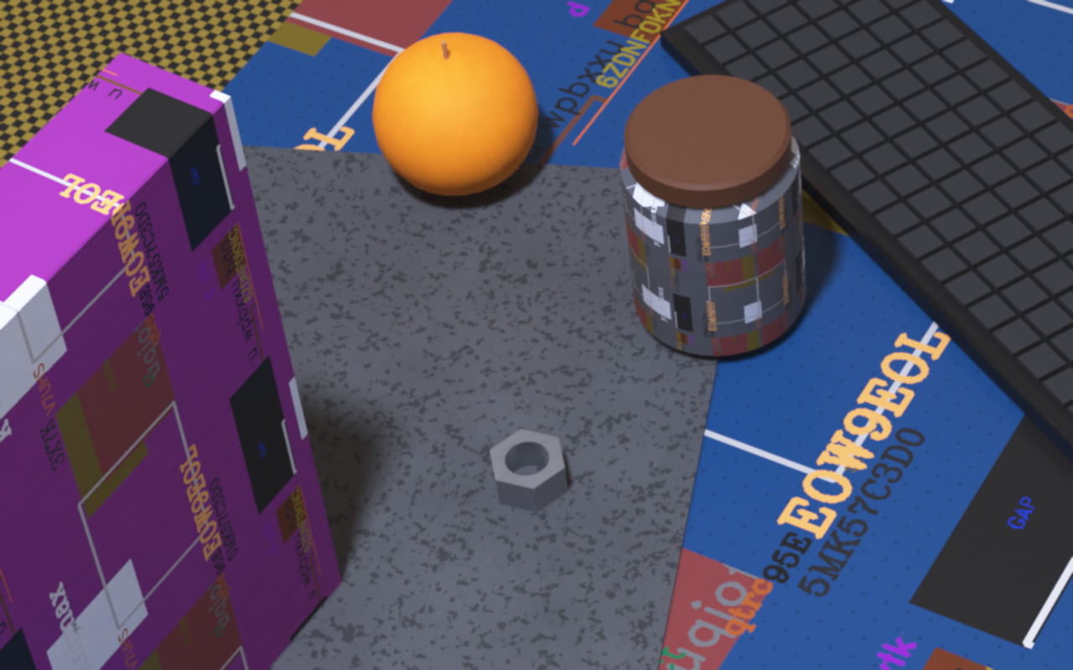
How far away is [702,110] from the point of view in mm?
1420

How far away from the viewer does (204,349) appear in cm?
123.0

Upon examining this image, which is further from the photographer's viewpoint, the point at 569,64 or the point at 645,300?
the point at 569,64

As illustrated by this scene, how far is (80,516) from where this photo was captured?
47.13 inches

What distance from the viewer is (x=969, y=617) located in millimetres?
1356

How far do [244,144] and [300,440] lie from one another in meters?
0.323

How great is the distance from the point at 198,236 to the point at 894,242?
16.72 inches

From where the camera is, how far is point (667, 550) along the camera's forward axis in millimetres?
1394

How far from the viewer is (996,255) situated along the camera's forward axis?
1.481 meters

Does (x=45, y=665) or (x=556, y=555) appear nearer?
(x=45, y=665)

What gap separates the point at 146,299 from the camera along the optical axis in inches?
46.52

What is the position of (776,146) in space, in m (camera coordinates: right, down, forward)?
(0.108, -0.085, 1.400)

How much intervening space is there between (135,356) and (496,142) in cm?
36.7

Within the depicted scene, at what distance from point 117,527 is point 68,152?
6.11 inches

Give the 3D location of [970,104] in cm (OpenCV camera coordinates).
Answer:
(21.7, -11.5, 155.0)

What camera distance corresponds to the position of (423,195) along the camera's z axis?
5.133ft
